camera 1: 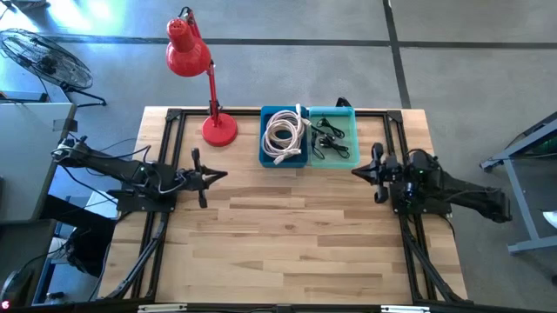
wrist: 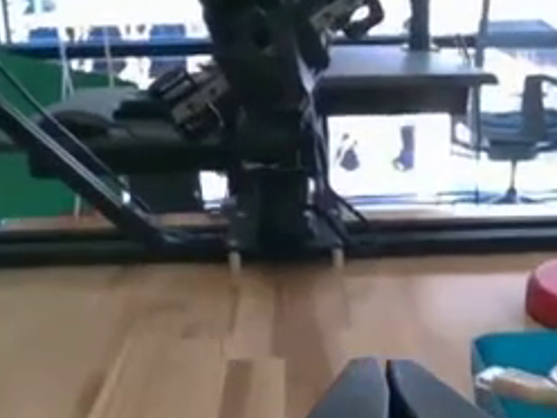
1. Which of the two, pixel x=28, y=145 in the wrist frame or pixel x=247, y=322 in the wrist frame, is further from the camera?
pixel x=28, y=145 in the wrist frame
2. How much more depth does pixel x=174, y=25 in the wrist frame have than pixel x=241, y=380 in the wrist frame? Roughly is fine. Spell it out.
three hundred twenty centimetres
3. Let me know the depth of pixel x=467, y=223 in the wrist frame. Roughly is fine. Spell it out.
eighty-two centimetres
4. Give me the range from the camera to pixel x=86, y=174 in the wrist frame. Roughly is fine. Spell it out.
seventy-seven centimetres
